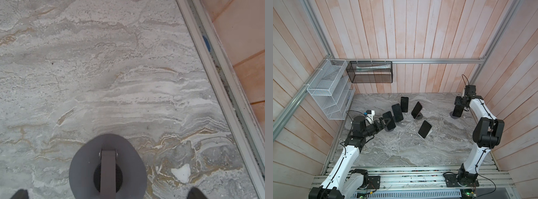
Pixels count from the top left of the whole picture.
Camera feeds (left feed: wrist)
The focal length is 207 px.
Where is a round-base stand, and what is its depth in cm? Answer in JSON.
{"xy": [81, 173], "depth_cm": 23.3}
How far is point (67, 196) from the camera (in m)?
0.229
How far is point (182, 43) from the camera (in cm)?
26.2
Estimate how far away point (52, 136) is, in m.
0.242
